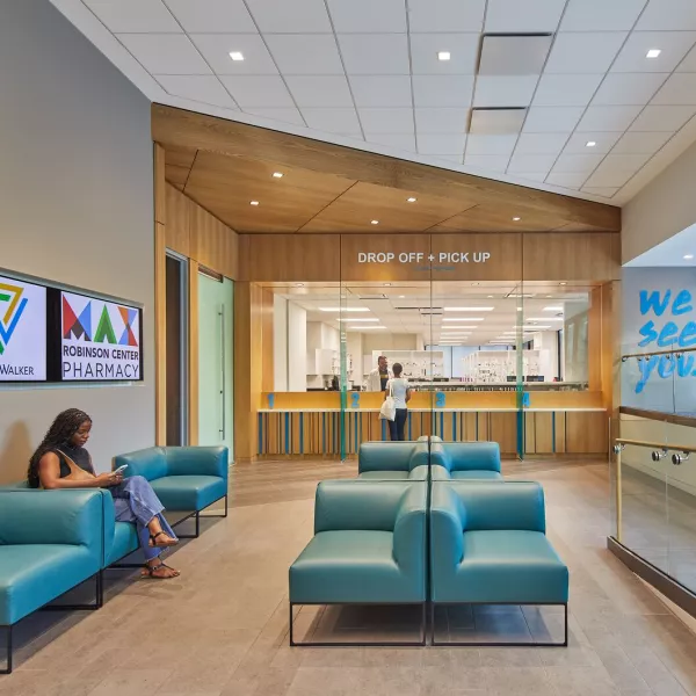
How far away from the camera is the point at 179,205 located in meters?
8.91

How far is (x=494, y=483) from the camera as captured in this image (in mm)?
4672

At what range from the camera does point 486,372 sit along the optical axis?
1342 centimetres

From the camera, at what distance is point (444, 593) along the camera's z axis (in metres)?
3.81

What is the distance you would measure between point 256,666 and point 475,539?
150 centimetres

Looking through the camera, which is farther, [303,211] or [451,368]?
[451,368]

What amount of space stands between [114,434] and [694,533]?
15.6ft

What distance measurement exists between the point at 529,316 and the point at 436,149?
5097 millimetres

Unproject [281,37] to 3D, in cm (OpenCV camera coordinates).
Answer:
(-54, -250, 558)

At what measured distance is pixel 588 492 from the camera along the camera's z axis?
862cm

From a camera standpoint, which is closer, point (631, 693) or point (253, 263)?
point (631, 693)

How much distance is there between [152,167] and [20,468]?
3.57 m

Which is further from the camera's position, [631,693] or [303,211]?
[303,211]

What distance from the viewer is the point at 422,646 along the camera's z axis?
12.3ft

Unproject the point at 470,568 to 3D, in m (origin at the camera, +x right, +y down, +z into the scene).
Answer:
(0.67, 1.22, 3.82)

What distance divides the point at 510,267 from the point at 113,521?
867 centimetres

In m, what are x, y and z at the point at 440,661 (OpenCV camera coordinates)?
(0.47, 1.61, 3.55)

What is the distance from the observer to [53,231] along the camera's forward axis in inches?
209

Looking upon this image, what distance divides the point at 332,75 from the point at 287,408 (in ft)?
22.9

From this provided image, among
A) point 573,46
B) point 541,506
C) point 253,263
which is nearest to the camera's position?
point 541,506

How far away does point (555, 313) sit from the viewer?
12.6 metres

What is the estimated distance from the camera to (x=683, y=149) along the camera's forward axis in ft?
26.3

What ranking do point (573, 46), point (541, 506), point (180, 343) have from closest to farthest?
point (541, 506) → point (573, 46) → point (180, 343)
